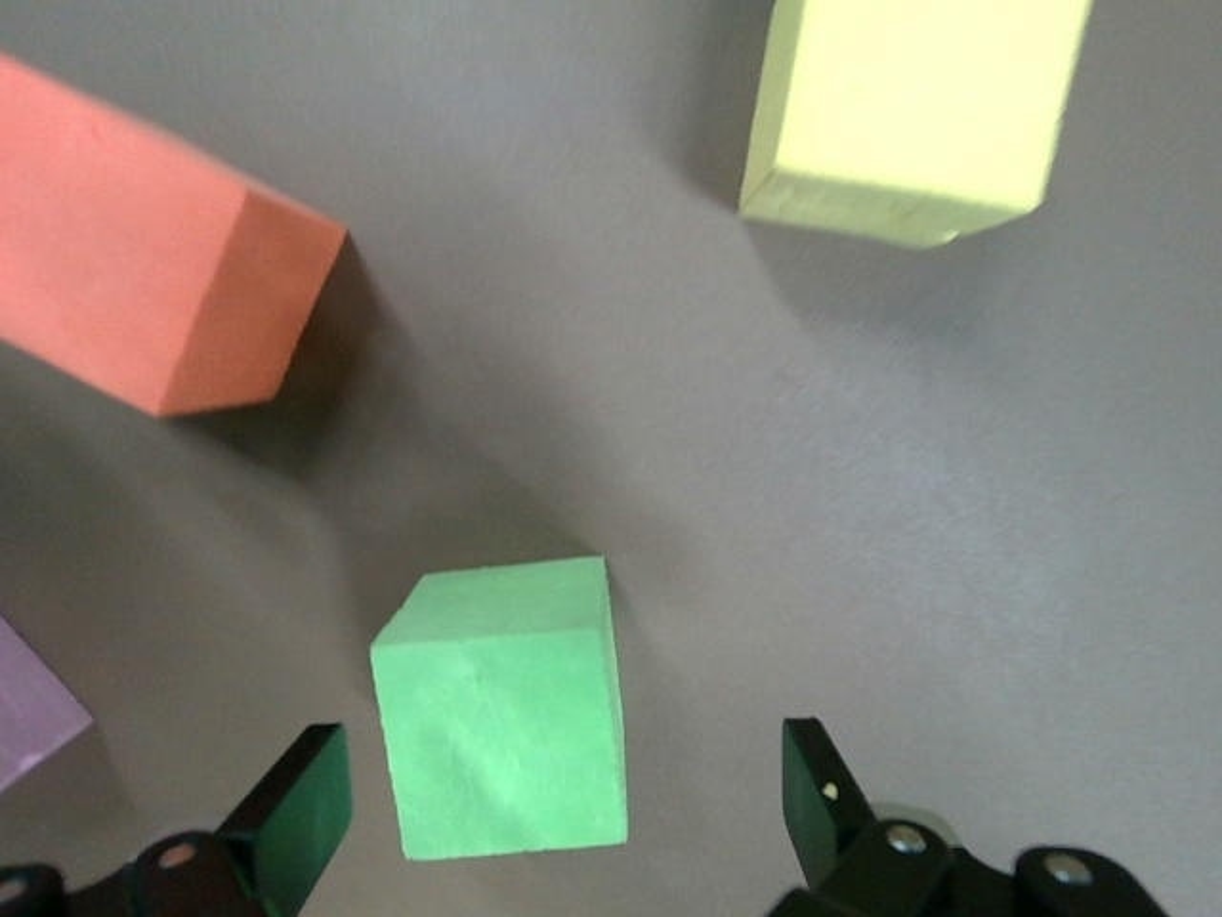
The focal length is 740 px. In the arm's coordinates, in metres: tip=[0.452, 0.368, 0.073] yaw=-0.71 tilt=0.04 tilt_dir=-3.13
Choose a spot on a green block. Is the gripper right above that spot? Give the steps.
Green block: pixel (501, 736)
Spot straight below the gripper: (573, 690)
Gap right in the image ≈ -0.018 m
Gap up in the image ≈ -0.013 m
Image right, in the arm's axes = (cos(yaw), sin(yaw)) = (cos(-0.71), sin(-0.71)) = (0.758, -0.652)
Image up, in the arm's axes = (-sin(yaw), cos(yaw)) = (0.652, 0.758)
Move = gap right × image right + gap up × image up = -0.018 × (0.758, -0.652) + (-0.013) × (0.652, 0.758) = (-0.022, 0.002) m
Goal = tip + move = (0.452, 0.368) + (-0.022, 0.002) = (0.430, 0.370) m
Distance to move = √((-0.022)² + 0.002²) = 0.022 m
Lined up (within 0.02 m)? 0.022 ≥ 0.02, so no
